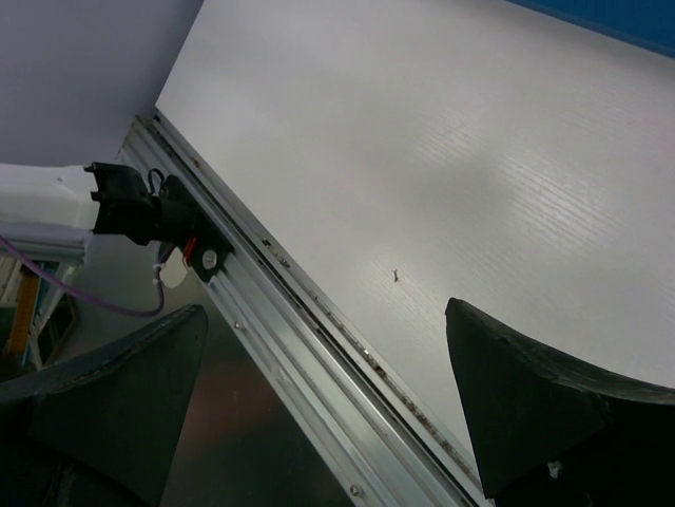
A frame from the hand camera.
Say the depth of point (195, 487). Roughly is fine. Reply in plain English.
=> Point (195, 487) lies at roughly 54 cm from the camera.
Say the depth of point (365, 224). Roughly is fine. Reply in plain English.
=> The depth of point (365, 224) is 44 cm.
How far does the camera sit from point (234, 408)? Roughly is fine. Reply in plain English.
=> Point (234, 408) appears at a camera distance of 52 cm.
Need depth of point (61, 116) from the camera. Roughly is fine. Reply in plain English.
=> Looking through the camera, point (61, 116) is about 68 cm away.
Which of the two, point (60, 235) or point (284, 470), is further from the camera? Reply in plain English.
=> Comparing how far point (60, 235) and point (284, 470) are from the camera, the farther is point (60, 235).
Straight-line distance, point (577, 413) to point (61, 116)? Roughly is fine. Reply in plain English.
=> distance from point (577, 413) to point (61, 116) is roughly 83 cm
